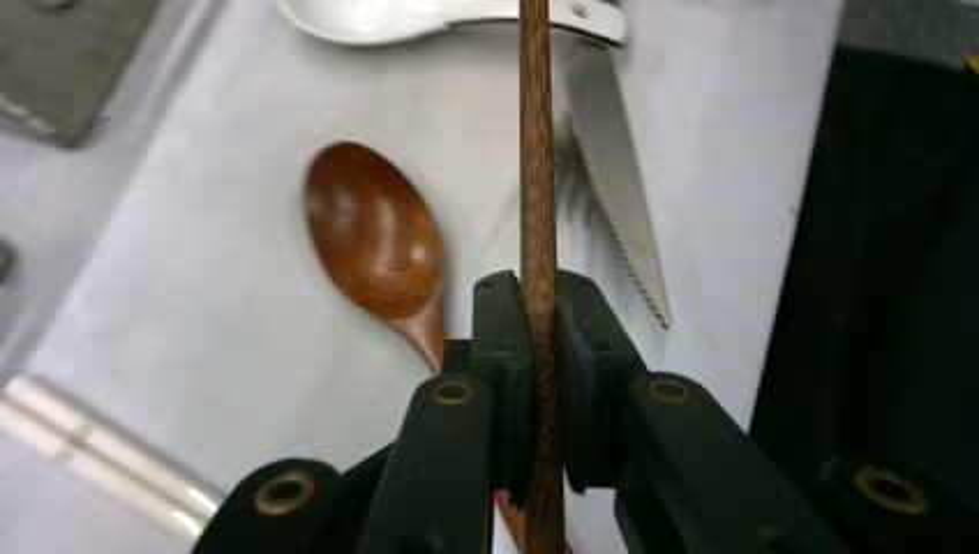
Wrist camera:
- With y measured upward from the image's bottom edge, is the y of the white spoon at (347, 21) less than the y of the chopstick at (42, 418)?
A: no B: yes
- A
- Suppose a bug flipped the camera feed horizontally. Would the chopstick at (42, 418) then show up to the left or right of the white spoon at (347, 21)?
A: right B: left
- A
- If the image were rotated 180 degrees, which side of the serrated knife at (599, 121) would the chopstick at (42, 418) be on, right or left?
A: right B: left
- A
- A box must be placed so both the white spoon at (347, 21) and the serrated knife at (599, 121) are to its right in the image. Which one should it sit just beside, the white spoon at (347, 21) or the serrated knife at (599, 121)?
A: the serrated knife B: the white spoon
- B
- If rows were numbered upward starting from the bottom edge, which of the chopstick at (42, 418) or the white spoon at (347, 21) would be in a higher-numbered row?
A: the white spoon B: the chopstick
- A
